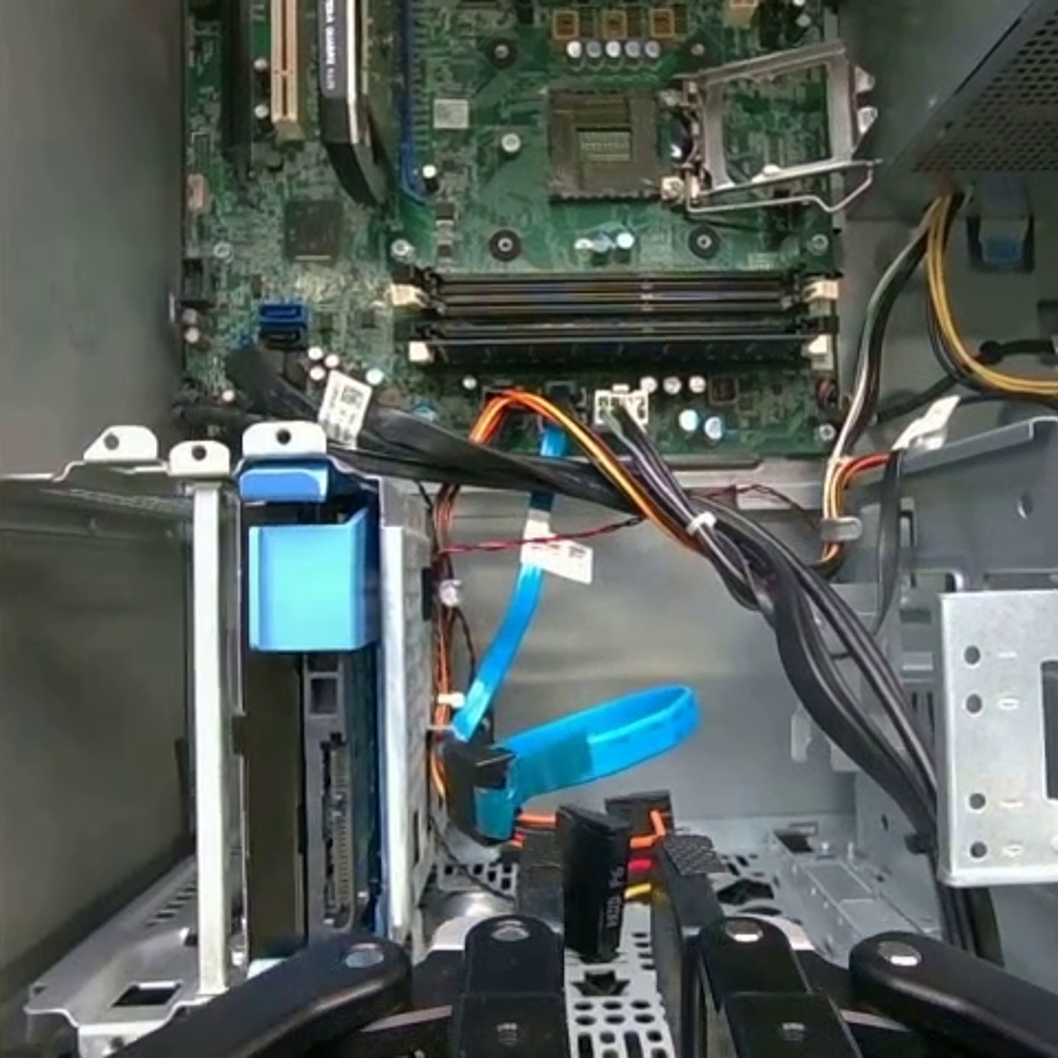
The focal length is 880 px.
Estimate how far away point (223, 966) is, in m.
0.181
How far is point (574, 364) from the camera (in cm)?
32.1
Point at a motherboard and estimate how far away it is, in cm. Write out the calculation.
Position in the image: (503, 236)
Edges: (186, 232), (834, 232)
Span in pixels = 834 - 186 = 648 px
Actual span ~ 24.3 cm
Distance from the camera = focal length * actual span / span in pixels = 880 * 24.3 / 648 = 33.0 cm
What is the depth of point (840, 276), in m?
0.339
